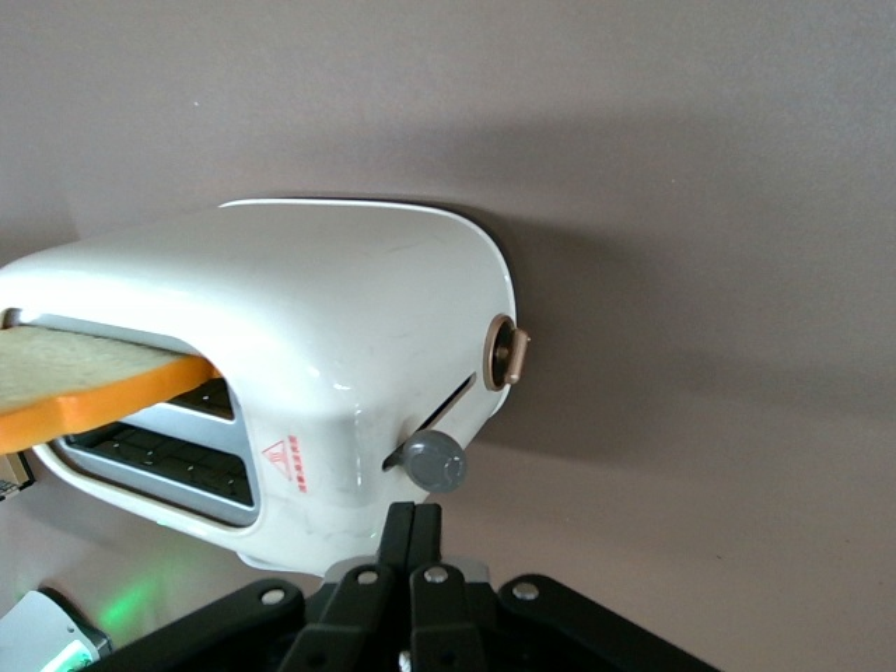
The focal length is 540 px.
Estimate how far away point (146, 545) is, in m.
0.621
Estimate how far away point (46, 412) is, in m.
0.171
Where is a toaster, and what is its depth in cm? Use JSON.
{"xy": [353, 322], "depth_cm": 19.1}
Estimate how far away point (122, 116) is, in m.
0.393
